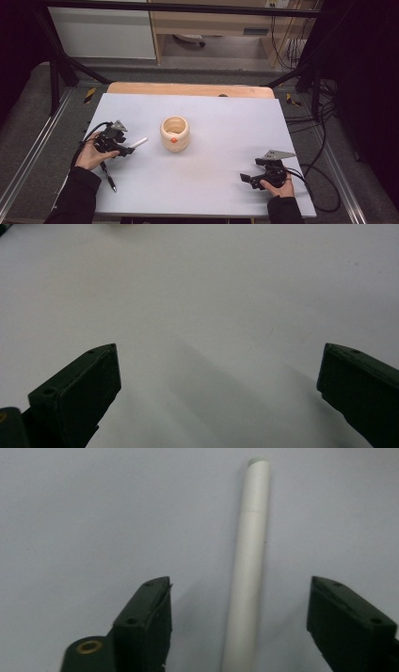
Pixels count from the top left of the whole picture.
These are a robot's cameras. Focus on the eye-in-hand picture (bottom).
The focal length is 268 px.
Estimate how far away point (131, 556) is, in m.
0.13
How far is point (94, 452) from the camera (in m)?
0.15
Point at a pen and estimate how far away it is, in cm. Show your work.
Location: (249, 556)
Edges: (230, 593), (260, 596)
Apparent size = sqrt((260 - 230)**2 + (596 - 593)**2) = 30 px
Real size ~ 1.4 cm
Distance from the camera = focal length * real size / apparent size = 268 * 1.4 / 30 = 12.5 cm
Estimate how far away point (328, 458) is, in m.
0.14
